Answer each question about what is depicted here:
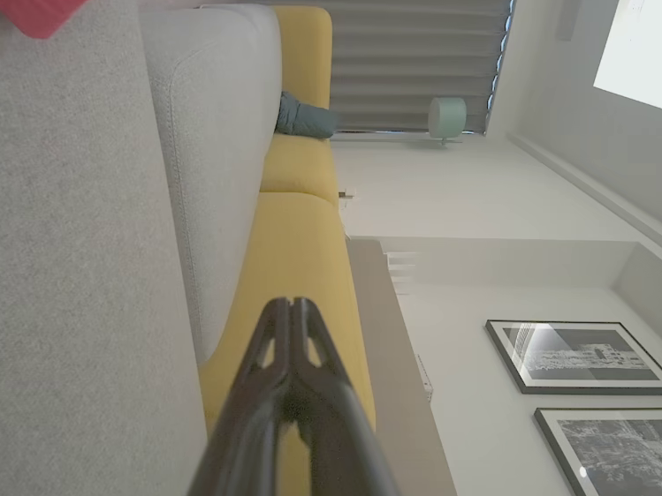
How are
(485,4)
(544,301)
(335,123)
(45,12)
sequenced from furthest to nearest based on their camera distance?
(485,4)
(335,123)
(544,301)
(45,12)

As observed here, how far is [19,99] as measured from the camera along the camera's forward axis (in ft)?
0.591

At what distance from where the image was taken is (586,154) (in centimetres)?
308.2

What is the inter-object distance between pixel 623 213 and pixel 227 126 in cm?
250.7

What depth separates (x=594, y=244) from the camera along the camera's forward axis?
2.275 metres

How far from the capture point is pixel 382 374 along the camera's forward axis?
4.380 ft

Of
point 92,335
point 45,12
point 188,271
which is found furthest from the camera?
point 188,271

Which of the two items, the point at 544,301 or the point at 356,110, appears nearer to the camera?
the point at 544,301

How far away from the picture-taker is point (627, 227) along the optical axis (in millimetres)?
2427

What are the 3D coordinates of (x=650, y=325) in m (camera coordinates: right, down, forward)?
(1.518, 0.370, 2.147)

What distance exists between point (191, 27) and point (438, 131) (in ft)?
9.413

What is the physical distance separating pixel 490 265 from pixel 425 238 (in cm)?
38.8

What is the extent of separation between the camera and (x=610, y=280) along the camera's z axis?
7.835 ft

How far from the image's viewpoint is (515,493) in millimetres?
1308

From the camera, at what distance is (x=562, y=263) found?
2321mm

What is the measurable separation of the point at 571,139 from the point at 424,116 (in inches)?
46.02

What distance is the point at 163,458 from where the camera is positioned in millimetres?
360

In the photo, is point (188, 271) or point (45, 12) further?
point (188, 271)

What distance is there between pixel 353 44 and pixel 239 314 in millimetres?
3164

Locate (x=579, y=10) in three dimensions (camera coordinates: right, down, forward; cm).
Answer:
(174.2, -167.8, 324.6)

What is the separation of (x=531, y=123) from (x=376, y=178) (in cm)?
170.9

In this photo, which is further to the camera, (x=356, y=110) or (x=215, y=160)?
(x=356, y=110)

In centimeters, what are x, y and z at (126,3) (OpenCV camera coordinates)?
(-15.1, -18.2, 31.2)
